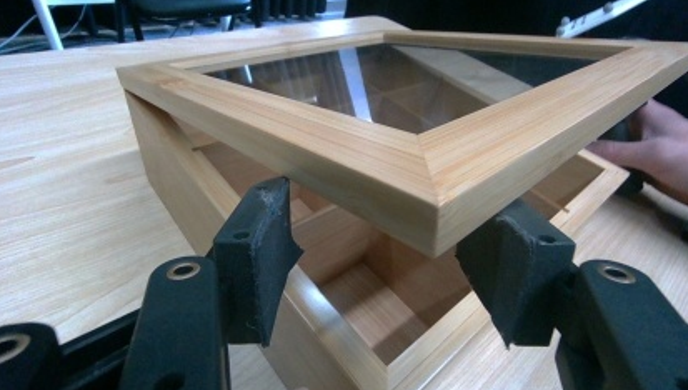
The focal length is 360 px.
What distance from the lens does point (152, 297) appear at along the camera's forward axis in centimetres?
6.0

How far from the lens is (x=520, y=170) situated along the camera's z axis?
0.278ft

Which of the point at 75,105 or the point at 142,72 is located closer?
the point at 142,72

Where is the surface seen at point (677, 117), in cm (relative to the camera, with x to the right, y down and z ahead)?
(27.3, -6.3, 29.5)

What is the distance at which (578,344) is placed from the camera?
0.066 meters

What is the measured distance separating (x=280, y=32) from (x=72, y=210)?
393mm

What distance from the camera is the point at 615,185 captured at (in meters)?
0.218

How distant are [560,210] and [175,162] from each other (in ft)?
0.660

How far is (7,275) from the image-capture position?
197 mm

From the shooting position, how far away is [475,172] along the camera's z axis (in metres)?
0.077

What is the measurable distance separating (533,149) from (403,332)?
14.5 cm

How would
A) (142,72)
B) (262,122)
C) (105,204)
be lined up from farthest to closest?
1. (105,204)
2. (142,72)
3. (262,122)

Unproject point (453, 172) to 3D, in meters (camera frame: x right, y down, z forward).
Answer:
(0.023, -0.005, 0.077)

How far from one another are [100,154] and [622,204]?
17.72 inches

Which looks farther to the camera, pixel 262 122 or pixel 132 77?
pixel 132 77

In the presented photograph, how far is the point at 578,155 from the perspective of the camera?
23.7 cm

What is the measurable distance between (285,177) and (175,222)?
0.169 metres

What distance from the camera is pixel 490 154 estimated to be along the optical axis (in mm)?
84

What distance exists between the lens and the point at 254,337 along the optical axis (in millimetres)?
76

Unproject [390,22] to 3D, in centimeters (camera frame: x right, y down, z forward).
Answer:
(8.3, -30.7, 64.1)

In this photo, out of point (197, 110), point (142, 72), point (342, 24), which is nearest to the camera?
point (197, 110)

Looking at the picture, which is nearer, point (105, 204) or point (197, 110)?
point (197, 110)
